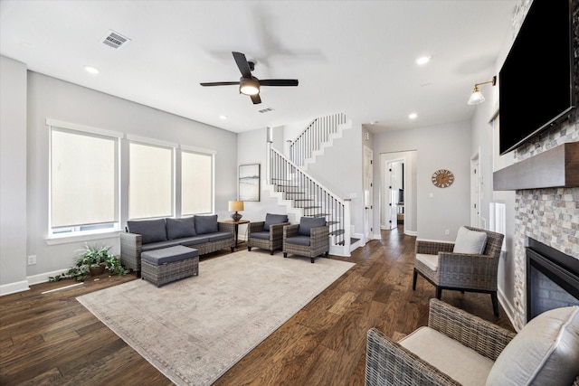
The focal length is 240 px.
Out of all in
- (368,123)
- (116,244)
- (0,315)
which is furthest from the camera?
(368,123)

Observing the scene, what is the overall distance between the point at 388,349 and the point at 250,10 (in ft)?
9.54

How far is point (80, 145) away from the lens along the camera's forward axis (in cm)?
395

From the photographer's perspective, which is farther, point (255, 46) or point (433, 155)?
point (433, 155)

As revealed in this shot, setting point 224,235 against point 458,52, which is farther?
point 224,235

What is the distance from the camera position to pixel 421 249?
10.4 ft

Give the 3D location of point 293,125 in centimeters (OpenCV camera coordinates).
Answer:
(14, -236, 823)

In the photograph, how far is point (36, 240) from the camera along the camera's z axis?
3.49m

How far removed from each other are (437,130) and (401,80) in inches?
121

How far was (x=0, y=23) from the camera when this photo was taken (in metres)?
2.51

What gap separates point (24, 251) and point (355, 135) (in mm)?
6324

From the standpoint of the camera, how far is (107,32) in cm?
264

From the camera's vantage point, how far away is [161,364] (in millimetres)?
1793

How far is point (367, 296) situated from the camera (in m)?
2.96

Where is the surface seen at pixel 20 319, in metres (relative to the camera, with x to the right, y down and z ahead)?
(-2.77, 1.30, 2.44)

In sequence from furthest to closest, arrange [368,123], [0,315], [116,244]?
[368,123]
[116,244]
[0,315]

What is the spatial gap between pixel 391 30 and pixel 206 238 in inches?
173

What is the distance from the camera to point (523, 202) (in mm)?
1940

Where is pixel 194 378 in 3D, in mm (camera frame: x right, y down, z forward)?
(-663, 1300, 1659)

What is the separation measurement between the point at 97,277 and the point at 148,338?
229 centimetres

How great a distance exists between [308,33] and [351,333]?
3126mm

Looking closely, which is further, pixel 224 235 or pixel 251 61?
pixel 224 235

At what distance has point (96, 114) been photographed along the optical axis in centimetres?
411
